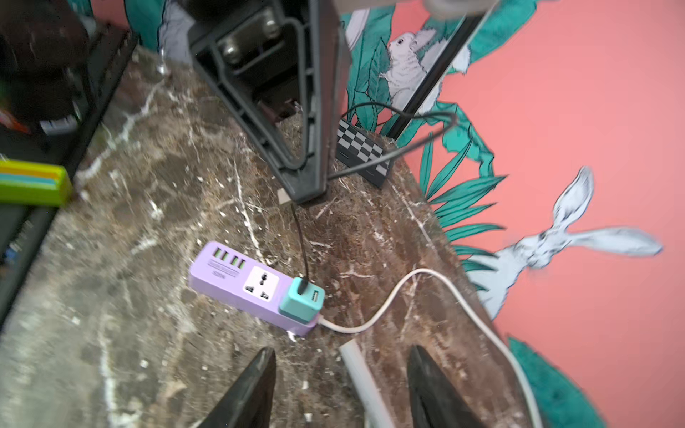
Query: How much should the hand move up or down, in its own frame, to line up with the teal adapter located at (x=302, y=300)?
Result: The up/down move of the end effector in its own frame that lines it up with the teal adapter located at (x=302, y=300) is 0.098 meters down.
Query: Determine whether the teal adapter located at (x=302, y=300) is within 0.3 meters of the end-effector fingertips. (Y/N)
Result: Y.
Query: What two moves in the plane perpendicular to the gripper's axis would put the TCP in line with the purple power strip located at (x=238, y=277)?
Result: Move the gripper 0.121 meters to the left and 0.095 meters down.
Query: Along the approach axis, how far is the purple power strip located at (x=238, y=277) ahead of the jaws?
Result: 0.162 meters in the pointing direction.
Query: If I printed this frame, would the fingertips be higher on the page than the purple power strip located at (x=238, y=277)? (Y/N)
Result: N.
